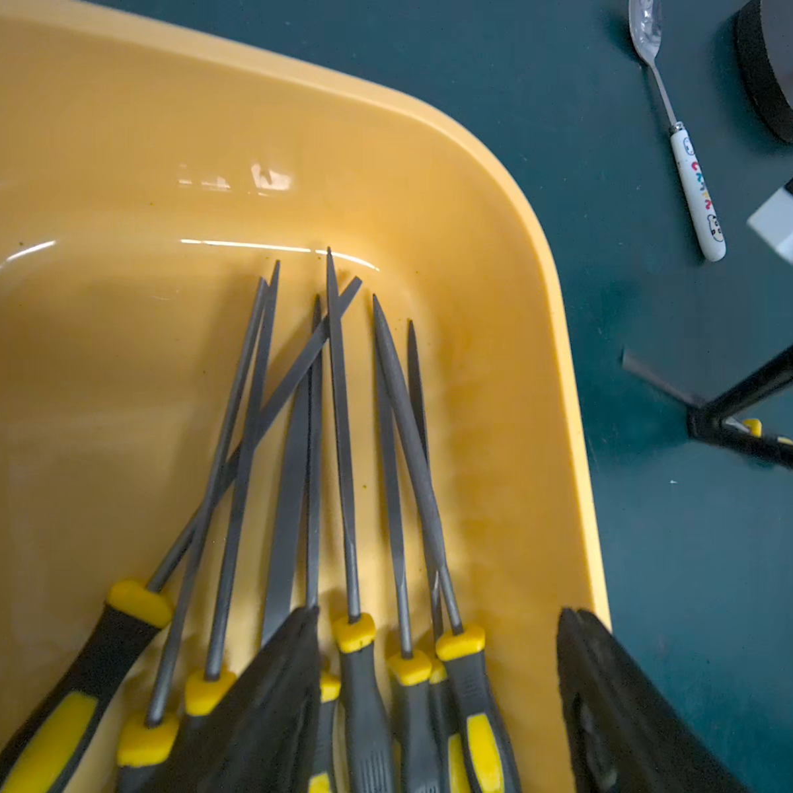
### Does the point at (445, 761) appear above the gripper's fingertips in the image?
no

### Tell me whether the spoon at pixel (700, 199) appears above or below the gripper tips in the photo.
above

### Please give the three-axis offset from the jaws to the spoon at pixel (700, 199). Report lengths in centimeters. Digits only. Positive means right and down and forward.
16.3, -6.0, 24.3

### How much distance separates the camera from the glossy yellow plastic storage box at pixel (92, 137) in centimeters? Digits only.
10.3

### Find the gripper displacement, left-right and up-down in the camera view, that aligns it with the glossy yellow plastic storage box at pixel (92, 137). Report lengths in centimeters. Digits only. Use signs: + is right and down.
-8.3, -9.0

